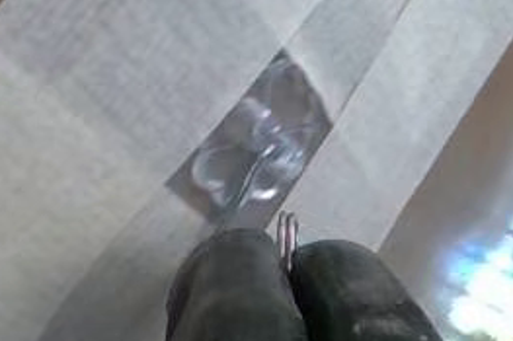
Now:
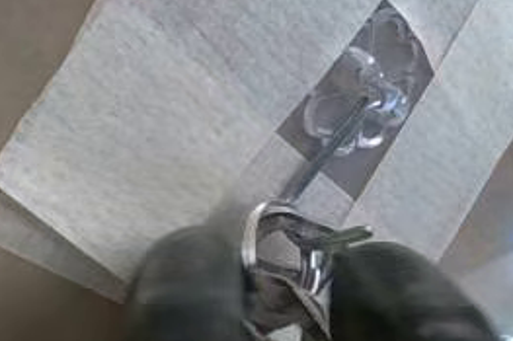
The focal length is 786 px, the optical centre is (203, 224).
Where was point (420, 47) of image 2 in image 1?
[318, 99]
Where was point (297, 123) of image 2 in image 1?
[186, 176]
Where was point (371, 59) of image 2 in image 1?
[267, 111]
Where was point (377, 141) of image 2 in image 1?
[271, 193]
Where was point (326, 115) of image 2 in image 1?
[218, 168]
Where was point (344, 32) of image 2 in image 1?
[238, 82]
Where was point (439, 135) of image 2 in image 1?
[338, 187]
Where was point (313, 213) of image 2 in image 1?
hidden
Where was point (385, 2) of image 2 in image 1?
[282, 53]
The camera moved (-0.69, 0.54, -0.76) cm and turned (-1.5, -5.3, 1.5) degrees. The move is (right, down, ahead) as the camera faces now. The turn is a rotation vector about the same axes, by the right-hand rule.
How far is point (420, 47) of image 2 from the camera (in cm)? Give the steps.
Match in image 1: (318, 99)
Lens distortion: small
Without the rotation = (318, 99) rotated by (1.5, 5.3, -1.5) degrees = (391, 71)
Disparity in x = 391 - 420 = -29 px
Pixels from centre = 391 - 203 = 188 px
Depth = (focal length * move right - pixels from centre * move ahead) / disparity = (786 * (-0.69) - 188 * (-0.76)) / (-29) = (-542.34 - (-142.88)) / (-29) = -399.46 / (-29) = 13.8 cm
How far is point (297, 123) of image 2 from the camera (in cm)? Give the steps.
Match in image 1: (186, 176)
Lens distortion: small
Without the rotation = (186, 176) rotated by (1.5, 5.3, -1.5) degrees = (257, 155)
Disparity in x = 257 - 297 = -40 px
Pixels from centre = 257 - 203 = 54 px
Depth = (focal length * move right - pixels from centre * move ahead) / disparity = (786 * (-0.69) - 54 * (-0.76)) / (-40) = (-542.34 - (-41.04)) / (-40) = -501.3 / (-40) = 12.5 cm
